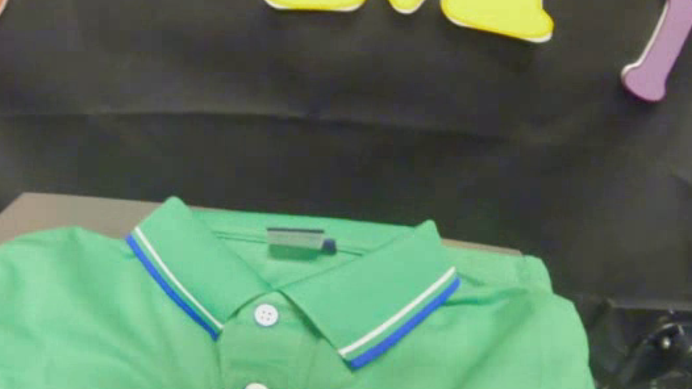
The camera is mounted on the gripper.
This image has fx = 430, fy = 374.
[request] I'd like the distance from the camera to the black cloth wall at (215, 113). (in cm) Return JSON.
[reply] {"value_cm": 57.8}
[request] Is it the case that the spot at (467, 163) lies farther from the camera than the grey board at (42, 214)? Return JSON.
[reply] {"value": true}
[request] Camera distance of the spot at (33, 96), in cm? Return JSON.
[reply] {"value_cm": 52.1}
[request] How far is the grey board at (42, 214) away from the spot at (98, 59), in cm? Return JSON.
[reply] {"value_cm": 34.7}
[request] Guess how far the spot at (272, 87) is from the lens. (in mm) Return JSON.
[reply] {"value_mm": 562}
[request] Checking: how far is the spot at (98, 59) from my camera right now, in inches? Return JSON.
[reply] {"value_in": 20.0}
